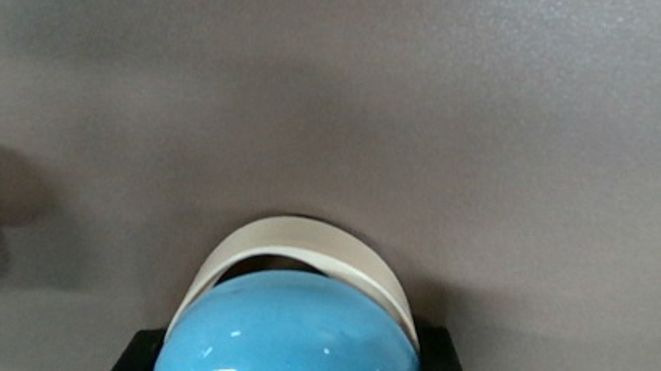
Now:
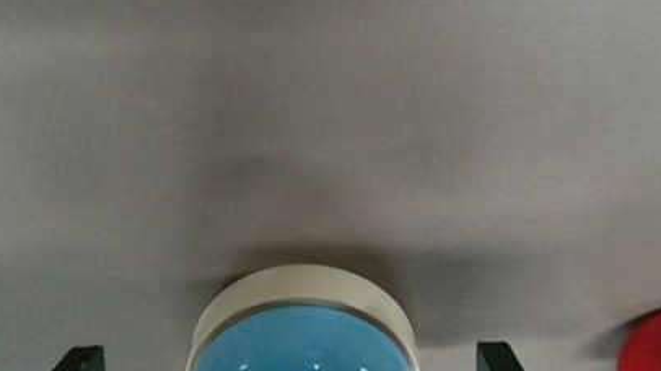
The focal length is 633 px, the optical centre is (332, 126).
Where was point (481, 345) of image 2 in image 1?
on the gripper
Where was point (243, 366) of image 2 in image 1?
moved
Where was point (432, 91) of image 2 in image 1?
out of view
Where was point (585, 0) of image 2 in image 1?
out of view
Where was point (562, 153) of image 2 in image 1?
out of view
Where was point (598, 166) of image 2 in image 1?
out of view
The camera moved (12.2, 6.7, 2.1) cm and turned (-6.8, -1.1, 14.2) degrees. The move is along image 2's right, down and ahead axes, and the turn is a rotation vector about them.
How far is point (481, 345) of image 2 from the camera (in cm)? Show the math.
Match in image 1: it moves with the camera, so can't triangulate
Estimated depth ≈ 14.6 cm
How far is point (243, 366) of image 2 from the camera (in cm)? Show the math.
Match in image 1: it moved, so can't triangulate
Estimated depth ≈ 14.5 cm
